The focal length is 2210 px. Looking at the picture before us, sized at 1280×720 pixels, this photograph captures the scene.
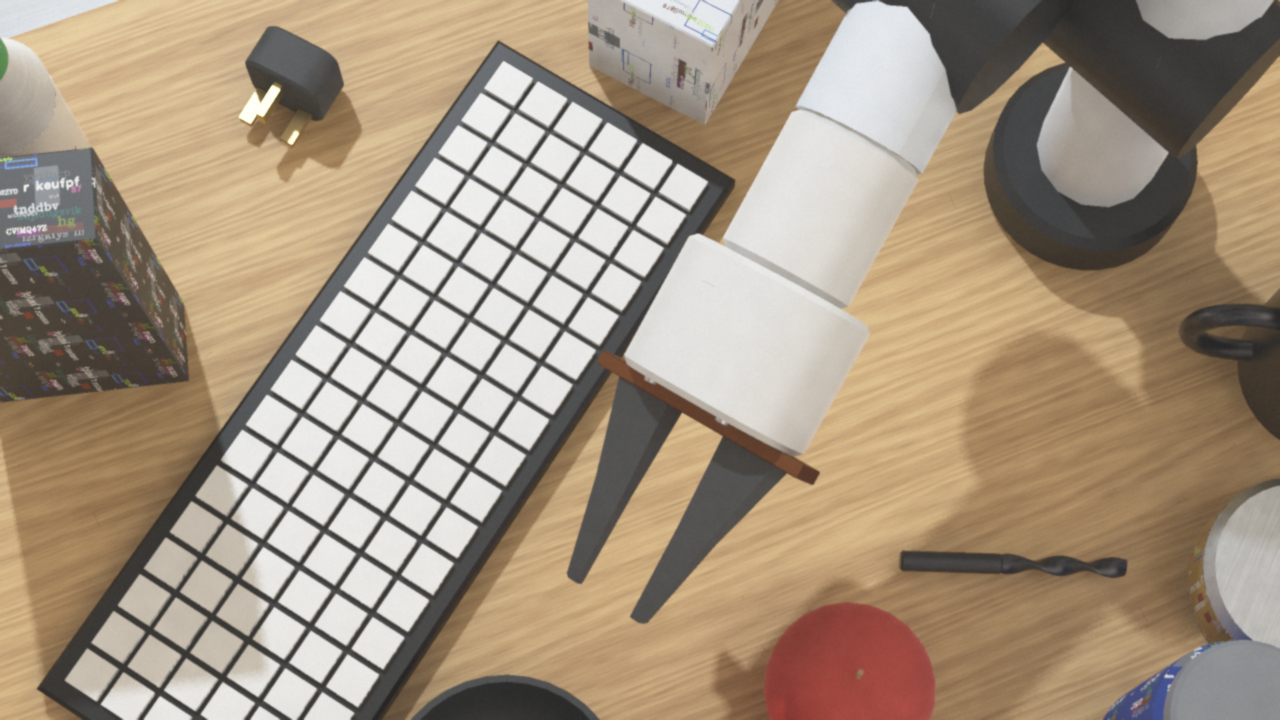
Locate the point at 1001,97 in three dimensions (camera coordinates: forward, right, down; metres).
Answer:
(1.038, 0.170, -0.123)

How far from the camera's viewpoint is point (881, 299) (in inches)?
39.67

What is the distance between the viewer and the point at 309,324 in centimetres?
98.6

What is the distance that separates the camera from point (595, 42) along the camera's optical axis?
1.010 metres

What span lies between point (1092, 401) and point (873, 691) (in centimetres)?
19.0

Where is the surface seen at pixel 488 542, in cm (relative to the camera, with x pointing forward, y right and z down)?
(95.8, -6.6, 7.9)

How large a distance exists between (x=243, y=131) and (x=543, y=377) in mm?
189

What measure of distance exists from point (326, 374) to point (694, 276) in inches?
8.91

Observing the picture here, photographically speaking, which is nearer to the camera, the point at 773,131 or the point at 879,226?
the point at 879,226

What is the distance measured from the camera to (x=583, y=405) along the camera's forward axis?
3.208ft

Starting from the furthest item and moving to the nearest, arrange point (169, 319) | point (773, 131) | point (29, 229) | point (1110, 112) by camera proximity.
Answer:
point (773, 131)
point (169, 319)
point (1110, 112)
point (29, 229)

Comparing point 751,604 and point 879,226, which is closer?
point 879,226

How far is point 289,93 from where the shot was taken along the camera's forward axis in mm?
1008

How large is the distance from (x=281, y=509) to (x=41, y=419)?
121 millimetres

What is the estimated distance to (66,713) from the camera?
94.8 centimetres

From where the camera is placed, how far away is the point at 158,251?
39.75 inches

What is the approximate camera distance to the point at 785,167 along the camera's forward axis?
81.9 cm
